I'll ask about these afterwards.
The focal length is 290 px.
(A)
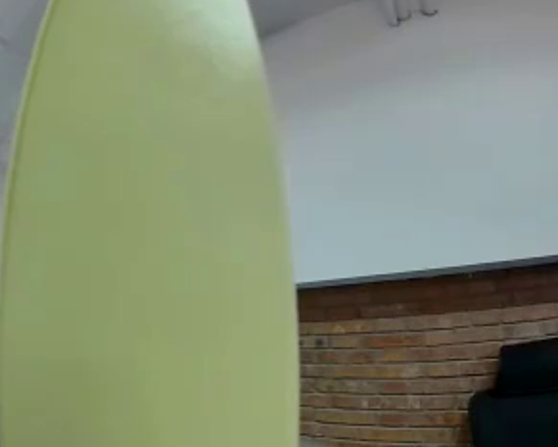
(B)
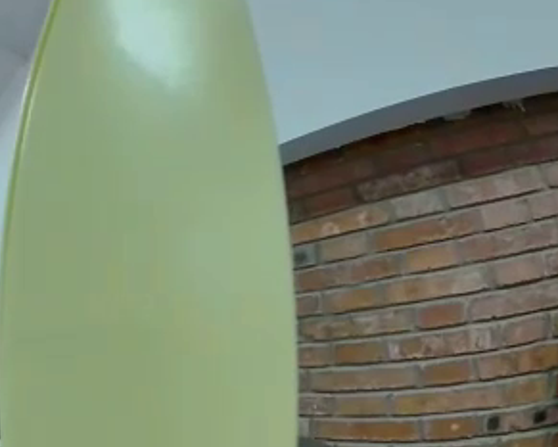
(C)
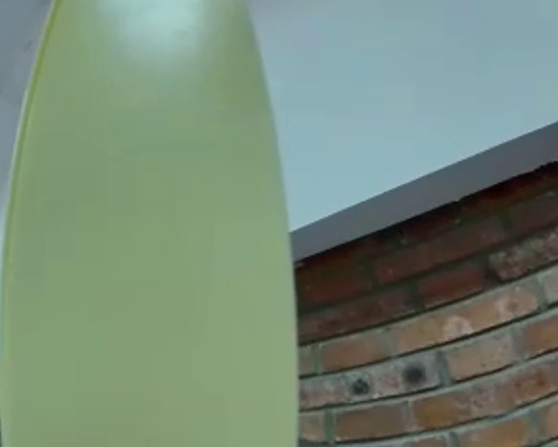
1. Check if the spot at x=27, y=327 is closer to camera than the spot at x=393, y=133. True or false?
True.
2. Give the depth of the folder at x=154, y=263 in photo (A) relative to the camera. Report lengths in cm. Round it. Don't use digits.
Five centimetres.
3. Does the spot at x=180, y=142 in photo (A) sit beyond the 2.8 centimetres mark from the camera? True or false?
True.
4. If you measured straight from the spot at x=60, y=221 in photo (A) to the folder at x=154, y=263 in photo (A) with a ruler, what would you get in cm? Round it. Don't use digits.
Two centimetres.
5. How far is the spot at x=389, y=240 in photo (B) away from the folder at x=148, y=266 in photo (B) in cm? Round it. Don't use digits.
Sixty-eight centimetres.
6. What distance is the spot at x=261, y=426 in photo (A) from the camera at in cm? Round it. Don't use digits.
Five centimetres.
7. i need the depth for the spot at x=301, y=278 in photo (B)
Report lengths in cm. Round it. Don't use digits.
Seventy-two centimetres.
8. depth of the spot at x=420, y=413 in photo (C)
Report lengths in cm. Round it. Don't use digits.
Thirty-eight centimetres.
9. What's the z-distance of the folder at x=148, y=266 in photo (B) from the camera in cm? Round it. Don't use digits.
Five centimetres.
